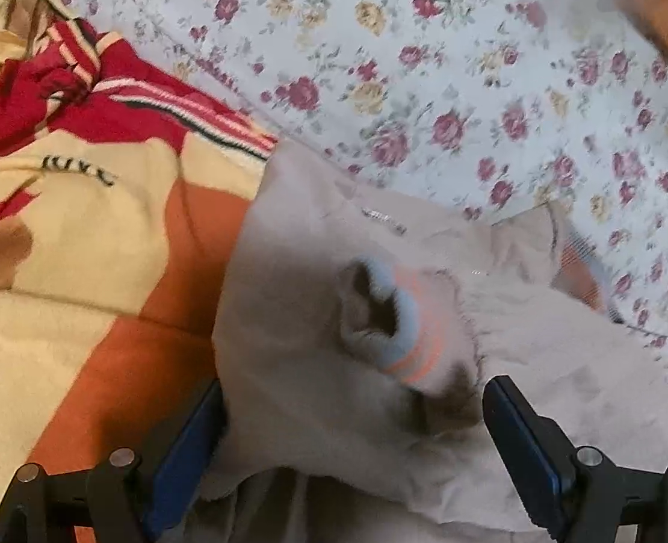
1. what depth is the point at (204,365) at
Estimated at 141 mm.
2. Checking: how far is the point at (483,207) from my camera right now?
The depth is 279 mm.
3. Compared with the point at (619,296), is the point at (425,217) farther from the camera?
No.
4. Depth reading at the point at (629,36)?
216 mm.
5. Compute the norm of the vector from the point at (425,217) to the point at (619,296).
Just about 257 mm.
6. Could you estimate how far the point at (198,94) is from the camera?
The point at (198,94) sits about 252 mm away.
